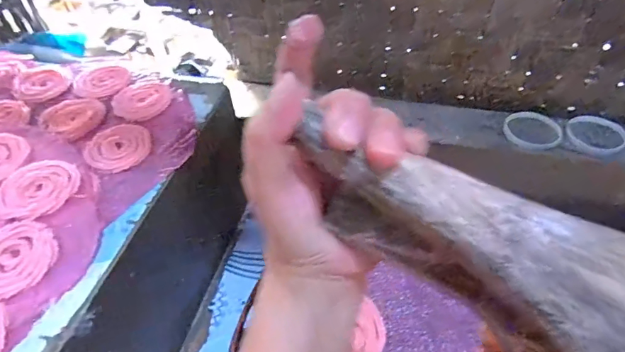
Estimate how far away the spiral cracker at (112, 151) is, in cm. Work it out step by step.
Edge pixels: (85, 162), (150, 134)
Actual span: about 8.6 cm
Span in pixels = sqrt((150 - 85)^2 + (162 - 134)^2) = 71 px
Focal length: about 420 px
Distance = focal length * actual span / span in pixels = 420 * 8.6 / 71 = 50.9 cm
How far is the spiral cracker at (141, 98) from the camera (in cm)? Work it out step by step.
Edge pixels: (112, 109), (172, 93)
Actual span: about 8.6 cm
Span in pixels = sqrt((172 - 112)^2 + (109 - 93)^2) = 62 px
Distance = focal length * actual span / span in pixels = 420 * 8.6 / 62 = 58.3 cm
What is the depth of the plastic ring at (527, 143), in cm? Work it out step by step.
Edge pixels: (503, 123), (563, 138)
Actual span: about 10.5 cm
Span in pixels = sqrt((563 - 503)^2 + (138 - 123)^2) = 62 px
Distance = focal length * actual span / span in pixels = 420 * 10.5 / 62 = 71.1 cm
